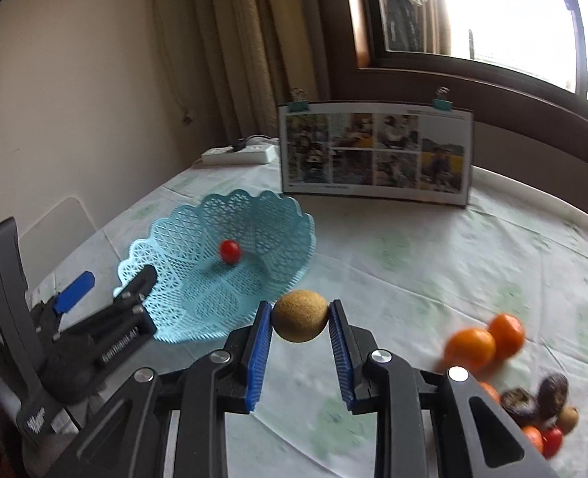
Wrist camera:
<question>I need to know: is the spot at pixel (350, 224) over 57 centimetres from the camera?
(A) Yes
(B) No</question>
<answer>B</answer>
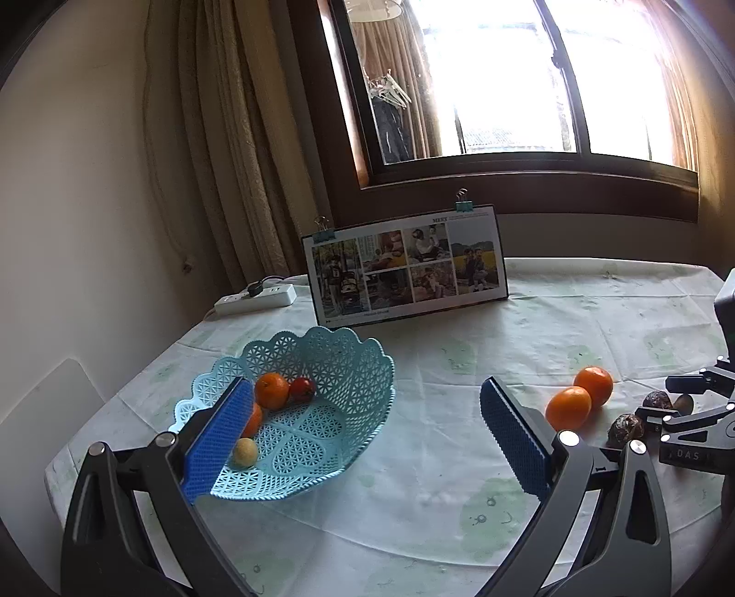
<question>I need to know: is the spot at pixel (398, 373) over 20 centimetres from the camera?
(A) No
(B) Yes</question>
<answer>B</answer>
